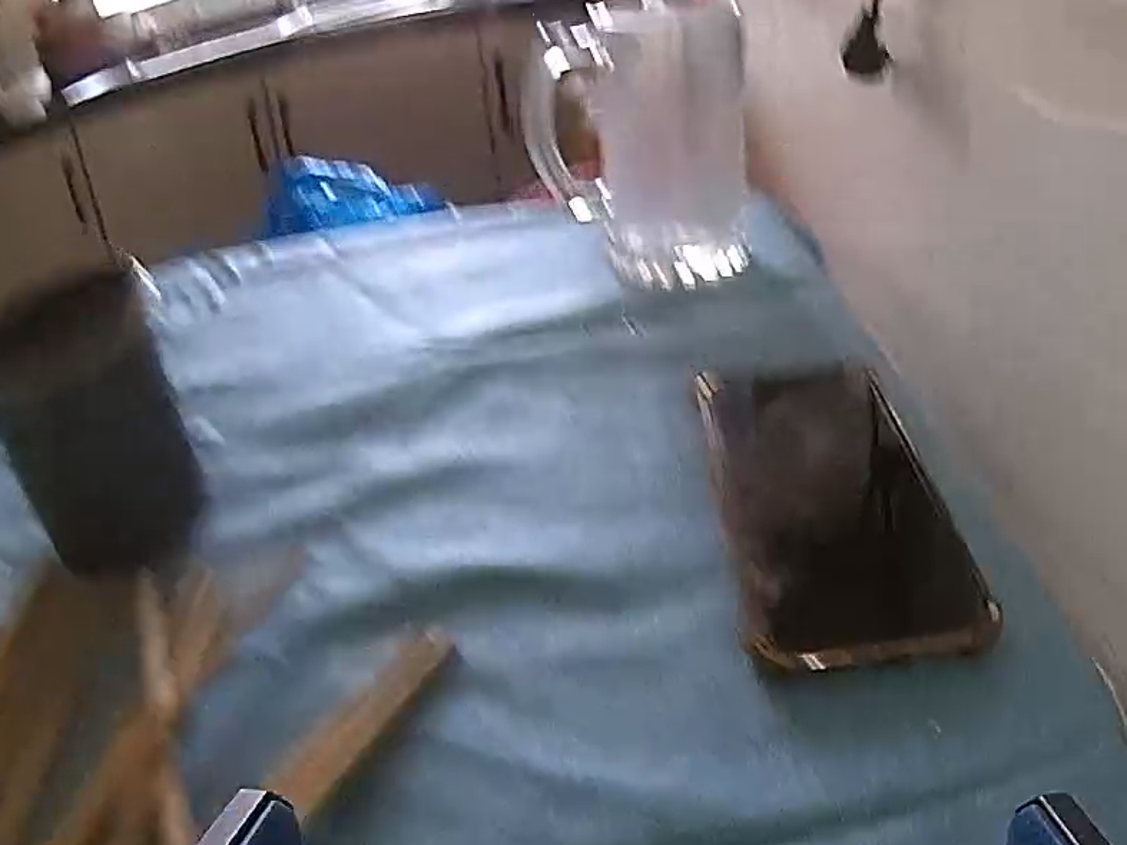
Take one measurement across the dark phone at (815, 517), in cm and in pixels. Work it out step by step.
Real size ≈ 7.8 cm
Opposite edges: (726, 535), (938, 494)
Apparent size = √((938 − 726)² + (535 − 494)²) = 216 px
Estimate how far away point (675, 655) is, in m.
0.268
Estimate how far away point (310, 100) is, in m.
1.241
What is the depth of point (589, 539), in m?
0.310
